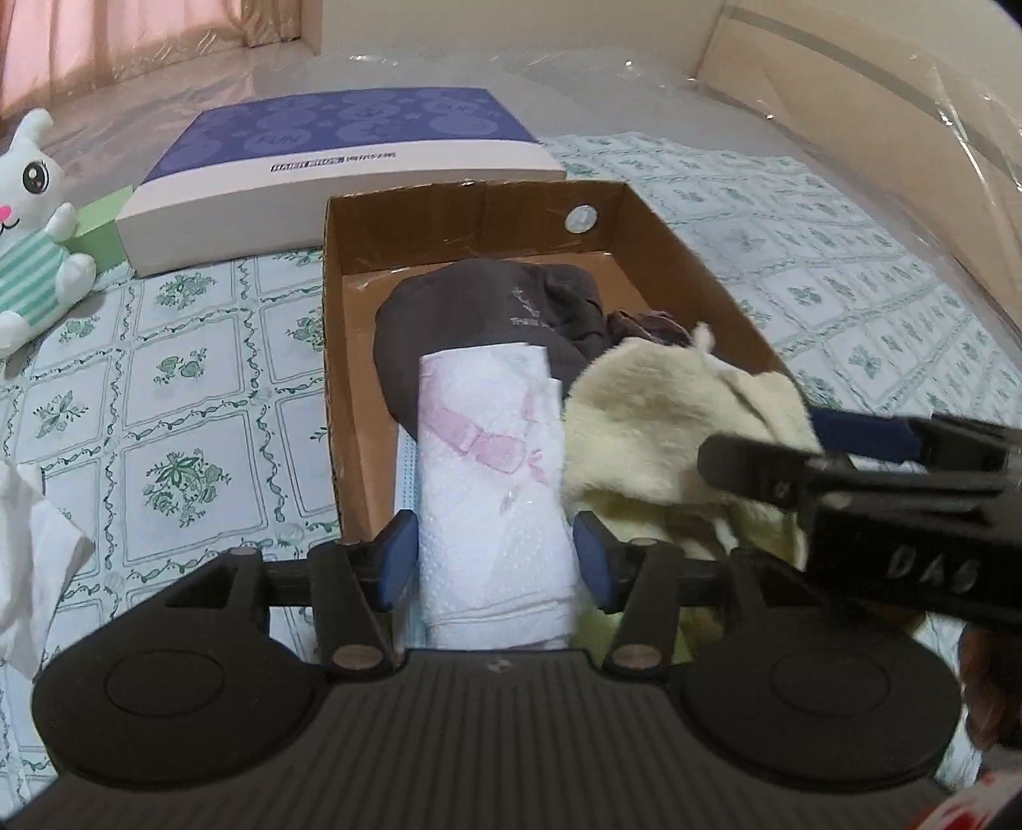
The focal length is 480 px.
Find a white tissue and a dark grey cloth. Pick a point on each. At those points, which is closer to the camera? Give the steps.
White tissue: at (498, 572), depth ≈ 14.1 cm
Dark grey cloth: at (463, 304), depth ≈ 24.2 cm
Depths: 14.1 < 24.2
Closer to the camera: white tissue
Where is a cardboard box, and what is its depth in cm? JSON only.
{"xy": [246, 182], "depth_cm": 28.6}
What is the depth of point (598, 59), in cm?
101.1
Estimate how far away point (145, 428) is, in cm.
21.8
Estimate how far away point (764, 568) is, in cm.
8.3
